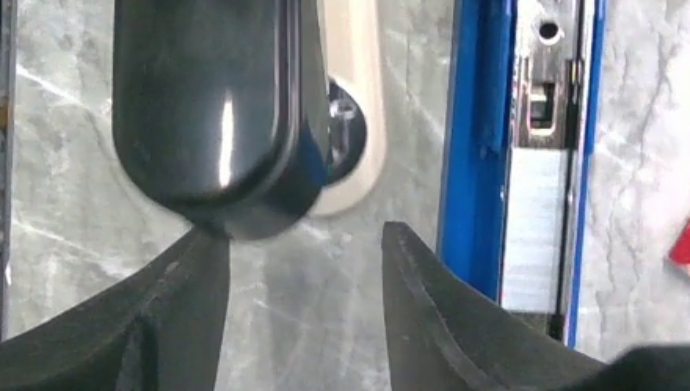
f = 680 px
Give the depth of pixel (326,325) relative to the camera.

18.3 cm

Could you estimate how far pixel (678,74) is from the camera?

16.6 cm

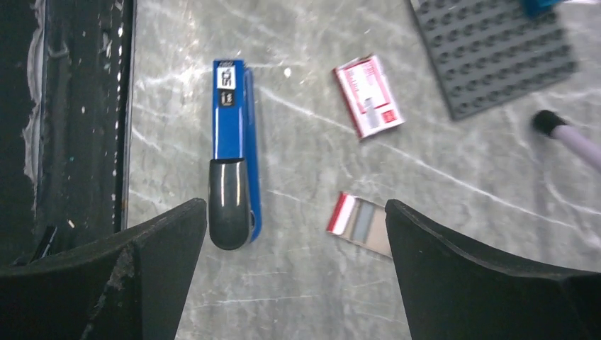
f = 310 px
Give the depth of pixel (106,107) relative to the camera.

26.2 cm

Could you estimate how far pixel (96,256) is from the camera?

7.8 cm

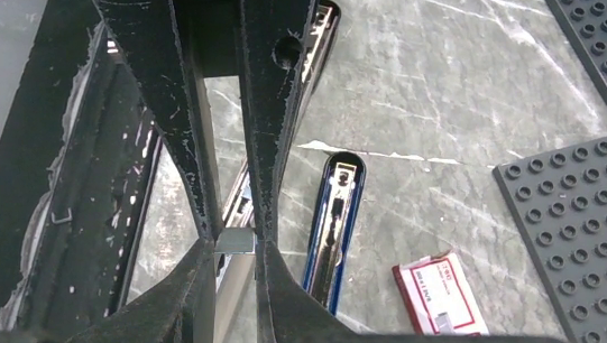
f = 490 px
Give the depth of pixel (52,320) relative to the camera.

30.7 cm

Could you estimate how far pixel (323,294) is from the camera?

29.6 cm

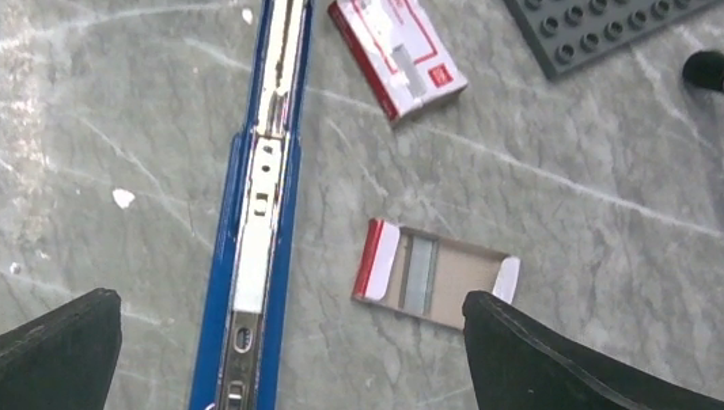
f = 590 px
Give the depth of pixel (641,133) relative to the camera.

32.4 cm

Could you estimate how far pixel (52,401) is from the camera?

10.6 cm

